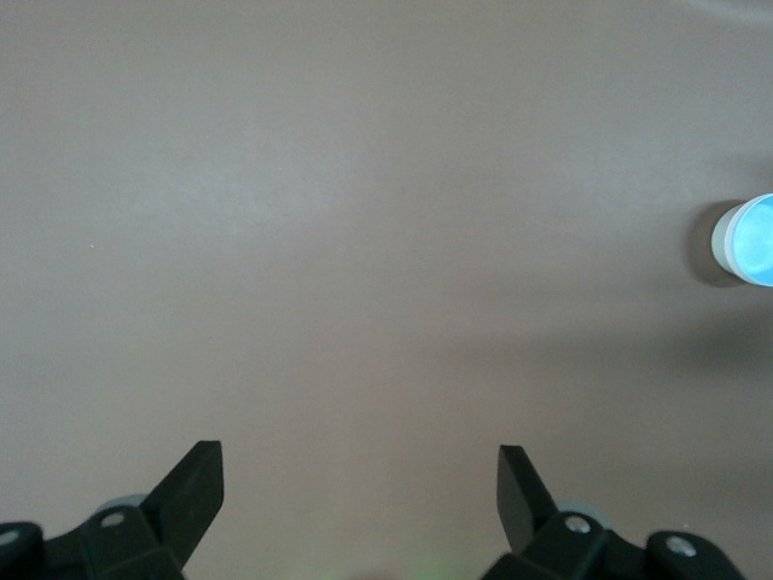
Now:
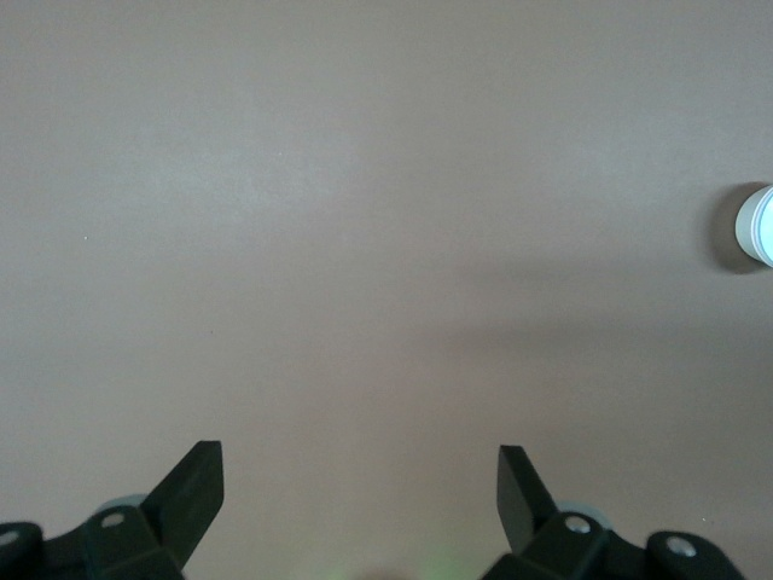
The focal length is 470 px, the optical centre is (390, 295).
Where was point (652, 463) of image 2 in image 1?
[635, 469]
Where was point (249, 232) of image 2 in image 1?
[249, 242]
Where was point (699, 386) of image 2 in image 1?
[679, 394]
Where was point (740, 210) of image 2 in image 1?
[716, 227]
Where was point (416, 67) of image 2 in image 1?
[409, 88]
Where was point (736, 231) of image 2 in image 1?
[712, 246]
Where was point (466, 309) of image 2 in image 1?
[456, 318]
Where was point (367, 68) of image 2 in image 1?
[363, 89]
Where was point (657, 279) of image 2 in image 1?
[638, 291]
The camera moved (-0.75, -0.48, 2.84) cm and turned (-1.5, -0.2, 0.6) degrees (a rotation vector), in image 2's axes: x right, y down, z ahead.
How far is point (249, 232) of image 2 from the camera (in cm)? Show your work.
In image 1: (249, 242)
Lens distortion: small
Corrected for the turn = (249, 242) rotated by (1.5, 0.2, -0.6) degrees = (250, 231)
Parallax in x = 250 - 249 = 1 px, too small to triangulate
Depth ≈ 62.1 cm
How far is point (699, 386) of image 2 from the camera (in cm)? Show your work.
In image 1: (679, 394)
Lens distortion: small
Corrected for the turn = (679, 394) rotated by (1.5, 0.2, -0.6) degrees = (681, 378)
Parallax in x = 681 - 699 = -18 px
Pixels from centre = 681 - 390 = 291 px
Depth = (focal length * move right - pixels from centre * move ahead) / parallax = (470 * (-0.75) - 291 * 2.84) / (-18) = (-352.5 - 826.44) / (-18) = -1178.94 / (-18) = 65.5 cm
